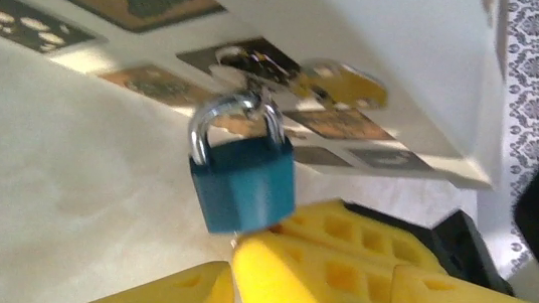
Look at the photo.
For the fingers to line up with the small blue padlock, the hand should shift 1.6 centimeters left.
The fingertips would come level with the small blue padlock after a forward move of 0.9 centimeters.
